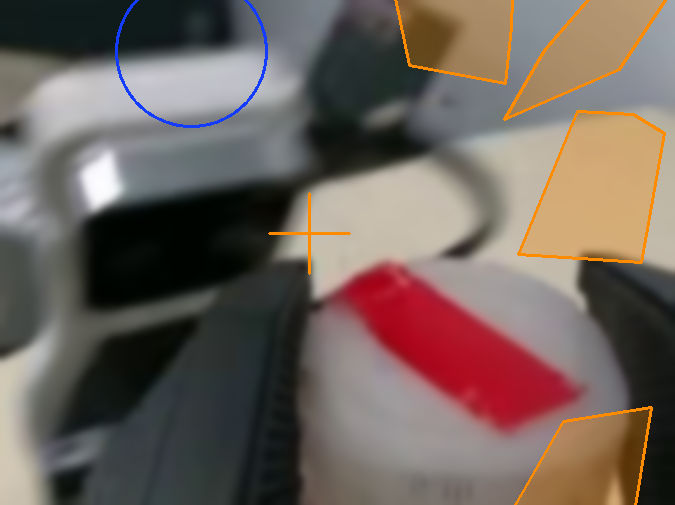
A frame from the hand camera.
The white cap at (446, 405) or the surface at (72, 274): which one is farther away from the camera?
The surface at (72, 274).
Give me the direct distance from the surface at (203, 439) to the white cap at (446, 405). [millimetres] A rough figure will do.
26 mm.
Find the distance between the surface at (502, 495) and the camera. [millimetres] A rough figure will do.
78 mm.
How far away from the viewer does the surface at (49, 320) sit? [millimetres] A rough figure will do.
163 mm.
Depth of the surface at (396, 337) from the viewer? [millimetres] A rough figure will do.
89 mm.
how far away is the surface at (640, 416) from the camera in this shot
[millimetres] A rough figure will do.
83 mm.
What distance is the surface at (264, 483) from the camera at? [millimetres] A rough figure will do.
66 mm.
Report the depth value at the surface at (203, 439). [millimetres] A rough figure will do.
68 mm.
